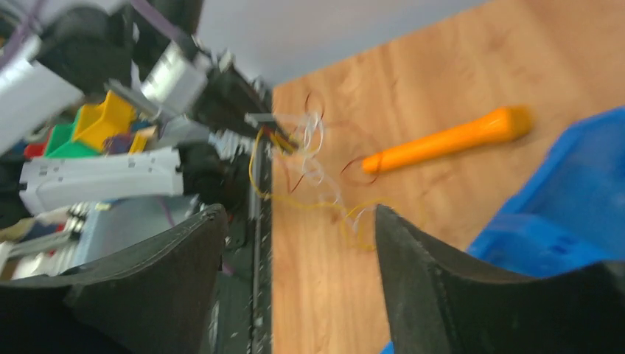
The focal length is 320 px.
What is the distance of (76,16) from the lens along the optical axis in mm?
310

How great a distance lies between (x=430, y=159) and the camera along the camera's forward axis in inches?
18.85

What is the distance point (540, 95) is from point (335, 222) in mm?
351

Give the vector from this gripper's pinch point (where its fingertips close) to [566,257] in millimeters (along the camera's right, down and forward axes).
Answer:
(226, 53, 119)

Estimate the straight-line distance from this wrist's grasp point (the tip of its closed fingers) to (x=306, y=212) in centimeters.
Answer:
38.7

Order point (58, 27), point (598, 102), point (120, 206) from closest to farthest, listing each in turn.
point (58, 27) < point (598, 102) < point (120, 206)

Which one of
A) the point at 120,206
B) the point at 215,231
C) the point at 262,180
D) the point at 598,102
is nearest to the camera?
the point at 215,231

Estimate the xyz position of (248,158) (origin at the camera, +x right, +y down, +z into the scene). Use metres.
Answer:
(-0.124, -0.033, 0.639)

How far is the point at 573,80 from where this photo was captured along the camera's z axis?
1.440ft

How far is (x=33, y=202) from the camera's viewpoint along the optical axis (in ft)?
1.360

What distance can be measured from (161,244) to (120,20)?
1.043ft

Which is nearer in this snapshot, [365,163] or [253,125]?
[253,125]

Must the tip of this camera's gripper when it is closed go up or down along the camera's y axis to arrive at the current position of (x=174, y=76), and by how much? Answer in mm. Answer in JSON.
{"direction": "up", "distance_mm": 98}

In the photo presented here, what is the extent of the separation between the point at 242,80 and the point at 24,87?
0.707ft

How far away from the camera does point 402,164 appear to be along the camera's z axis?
0.477 m

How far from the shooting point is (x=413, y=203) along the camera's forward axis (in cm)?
46.1

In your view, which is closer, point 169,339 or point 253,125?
point 169,339

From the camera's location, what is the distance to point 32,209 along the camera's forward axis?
1.378 feet

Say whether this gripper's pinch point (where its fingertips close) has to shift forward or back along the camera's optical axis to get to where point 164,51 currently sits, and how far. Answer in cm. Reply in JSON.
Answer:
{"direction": "forward", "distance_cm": 18.6}

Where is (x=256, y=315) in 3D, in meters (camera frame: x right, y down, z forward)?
(-0.083, 0.221, 0.498)

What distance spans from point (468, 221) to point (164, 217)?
1.905 ft

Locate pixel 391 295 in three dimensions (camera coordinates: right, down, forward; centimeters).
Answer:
(2.9, 4.3, 11.3)

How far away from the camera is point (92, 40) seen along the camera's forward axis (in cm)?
30.4

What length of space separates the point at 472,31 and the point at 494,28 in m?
0.035

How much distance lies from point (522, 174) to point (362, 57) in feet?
1.219

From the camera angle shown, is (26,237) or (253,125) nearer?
(253,125)

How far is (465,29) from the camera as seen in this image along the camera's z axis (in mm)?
560
